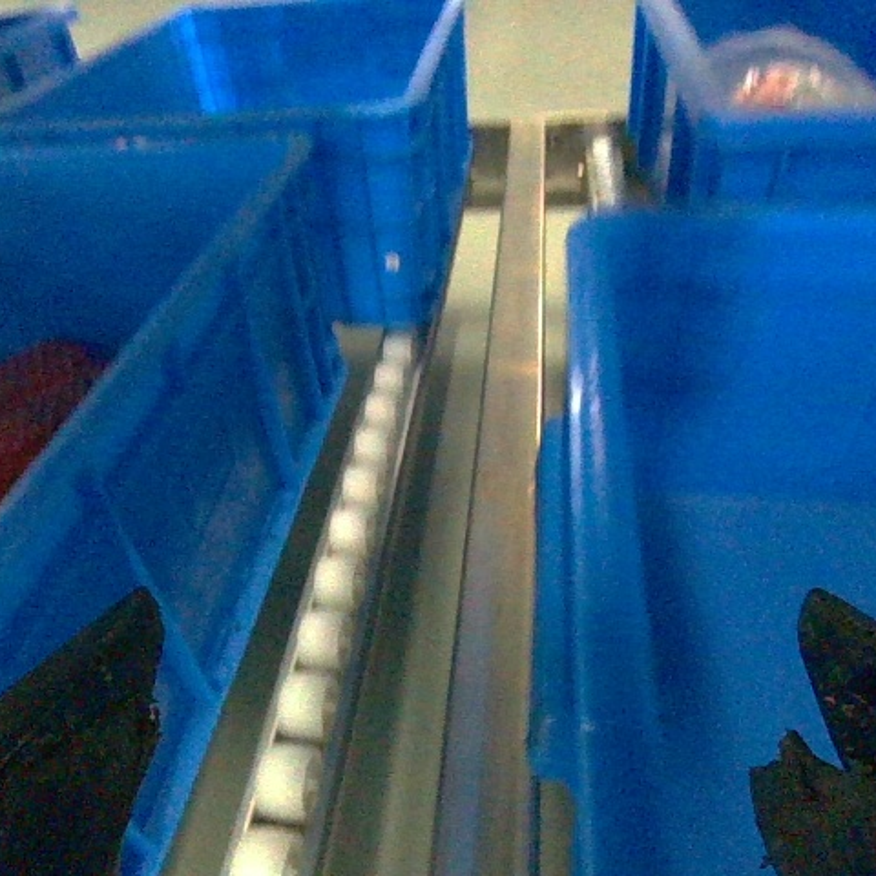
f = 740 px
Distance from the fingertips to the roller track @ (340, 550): 0.328 metres.
